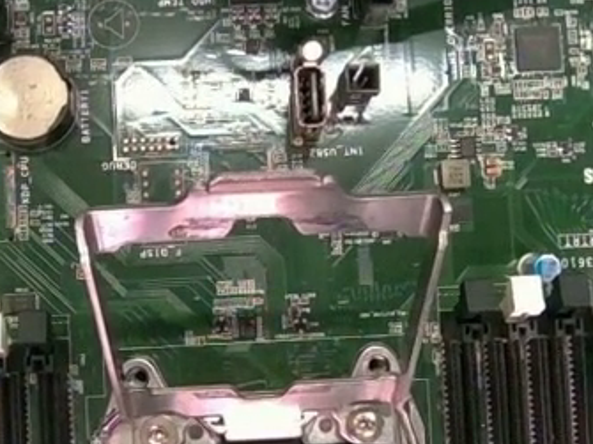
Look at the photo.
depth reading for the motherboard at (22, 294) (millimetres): 159
